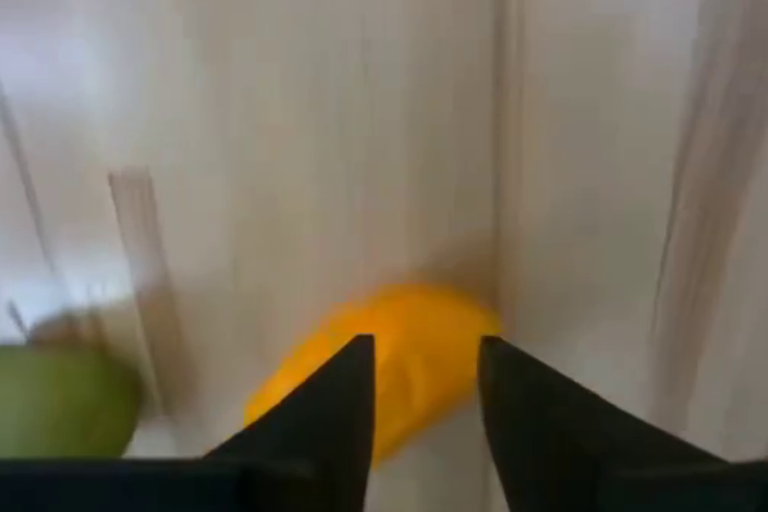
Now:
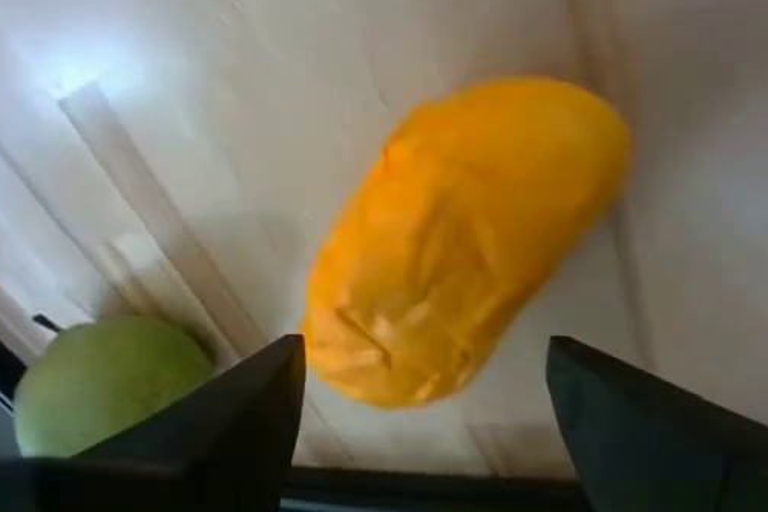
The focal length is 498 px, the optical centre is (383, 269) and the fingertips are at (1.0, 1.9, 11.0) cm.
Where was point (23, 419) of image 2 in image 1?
out of view
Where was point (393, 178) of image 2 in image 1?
[369, 325]
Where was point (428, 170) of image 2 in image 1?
[395, 334]
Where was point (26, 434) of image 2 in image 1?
out of view
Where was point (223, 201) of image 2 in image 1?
[213, 273]
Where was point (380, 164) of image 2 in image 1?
[365, 311]
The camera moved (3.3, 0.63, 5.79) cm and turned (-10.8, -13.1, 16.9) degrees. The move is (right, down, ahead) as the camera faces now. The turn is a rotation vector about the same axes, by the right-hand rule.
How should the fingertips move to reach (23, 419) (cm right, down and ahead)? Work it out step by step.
Match in image 1: out of view, so can't triangulate
Estimated depth ~ 19.0 cm
Right of the camera ~ -13.9 cm
Down from the camera ~ 5.8 cm
Offset = (right, down, depth) - fingertips = (-13.9, 5.8, 19.0) - (1.0, 1.9, 11.0) = (-14.9, 3.9, 8.0) cm
Is that point where the fingertips would close? no
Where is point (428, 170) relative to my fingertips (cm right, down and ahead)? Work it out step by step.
Match in image 1: (395, 334)
Lens distortion: small
With the camera's turn undone = (395, 334) rotated by (10.8, 13.1, -16.9) degrees = (515, 218)
Shift in x = 515 - 428 = 87 px
Pixels from centre = 515 - 383 = 132 px
Depth = (focal length * move right - pixels from centre * move ahead) / shift = (498 * 3.3 - 132 * 5.79) / 87 = (1643.4 - 764.28) / 87 = 879.12 / 87 = 10.1 cm
Right of the camera = (x - centre x) * depth / focal length = (428 - 383) * 10.1 / 498 = 0.9 cm
Down from the camera = (y - centre y) * depth / focal length = (170 - 269) * 10.1 / 498 = -2.0 cm
Offset = (right, down, depth) - fingertips = (0.9, -2.0, 10.1) - (1.0, 1.9, 11.0) = (-0.1, -3.9, -0.9) cm
Is that point where the fingertips would close? no
